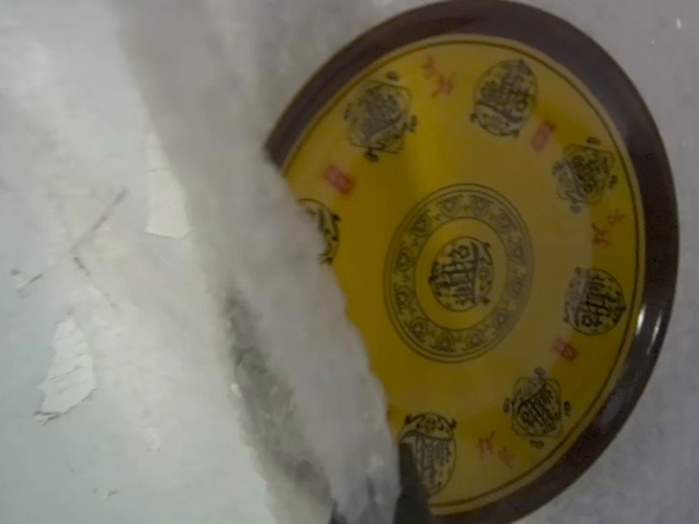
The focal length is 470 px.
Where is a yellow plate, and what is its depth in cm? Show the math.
Position in the image: (469, 154)
Edge pixels: (406, 13), (600, 451)
Apparent size = √((600 − 406)² + (451 − 13)²) = 479 px
True size ≈ 16.1 cm
Depth = focal length × true size / apparent size = 470 × 16.1 / 479 = 15.8 cm
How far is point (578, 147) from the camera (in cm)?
16.4
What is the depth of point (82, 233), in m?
0.138
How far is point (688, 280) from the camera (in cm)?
19.3
